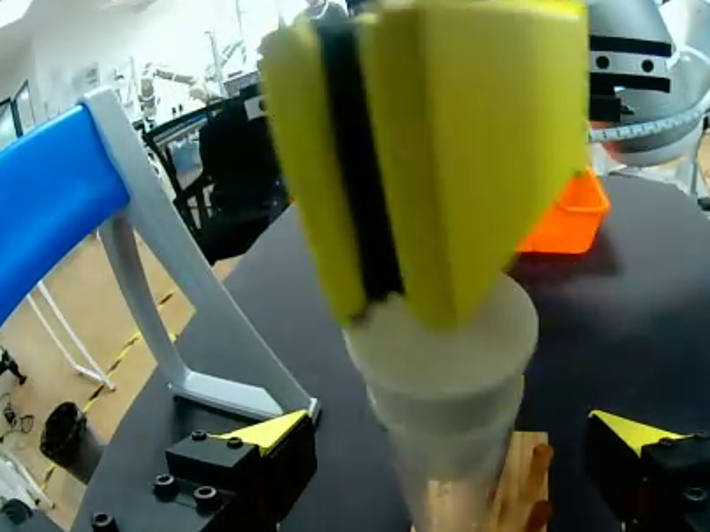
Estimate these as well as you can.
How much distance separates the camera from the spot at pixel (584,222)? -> 34.5 cm from the camera.
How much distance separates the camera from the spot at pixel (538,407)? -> 24.3 cm from the camera.
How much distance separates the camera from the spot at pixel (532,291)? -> 34.8 cm from the camera.
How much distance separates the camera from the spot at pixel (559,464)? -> 20.1 cm from the camera.
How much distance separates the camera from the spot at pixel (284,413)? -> 27.5 cm from the camera.
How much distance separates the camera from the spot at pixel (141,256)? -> 264.4 cm from the camera.
